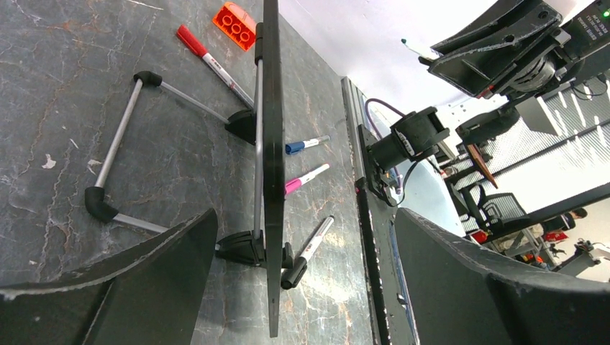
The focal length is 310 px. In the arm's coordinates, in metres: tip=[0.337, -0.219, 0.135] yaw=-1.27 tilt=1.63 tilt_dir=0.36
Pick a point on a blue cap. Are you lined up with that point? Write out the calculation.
Blue cap: at (295, 147)
Spot straight below the gripper: (178, 293)
Offset right in the picture ≈ 0.099 m
Offset up in the picture ≈ 0.230 m
Picture right, in the arm's axes = (cos(yaw), sin(yaw)) = (cos(-1.27), sin(-1.27)) = (0.296, -0.955)
Picture up, in the arm's axes = (-sin(yaw), cos(yaw)) = (0.955, 0.296)
Move = offset right × picture right + offset up × picture up = 0.099 × (0.296, -0.955) + 0.230 × (0.955, 0.296) = (0.249, -0.026) m
Goal = tip + move = (0.337, -0.219) + (0.249, -0.026) = (0.586, -0.245) m
Length of the move = √(0.249² + (-0.026)²) = 0.250 m
Lined up (within 0.02 m)? 0.250 ≥ 0.02, so no
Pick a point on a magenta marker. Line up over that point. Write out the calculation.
Magenta marker: at (293, 185)
Spot straight below the gripper: (178, 293)
Offset right in the picture ≈ 0.097 m
Offset up in the picture ≈ 0.160 m
Picture right, in the arm's axes = (cos(yaw), sin(yaw)) = (cos(-1.27), sin(-1.27)) = (0.296, -0.955)
Picture up, in the arm's axes = (-sin(yaw), cos(yaw)) = (0.955, 0.296)
Move = offset right × picture right + offset up × picture up = 0.097 × (0.296, -0.955) + 0.160 × (0.955, 0.296) = (0.182, -0.045) m
Goal = tip + move = (0.337, -0.219) + (0.182, -0.045) = (0.519, -0.264) m
Length of the move = √(0.182² + (-0.045)²) = 0.187 m
Lined up to begin with (within 0.02 m)? 0.187 ≥ 0.02, so no
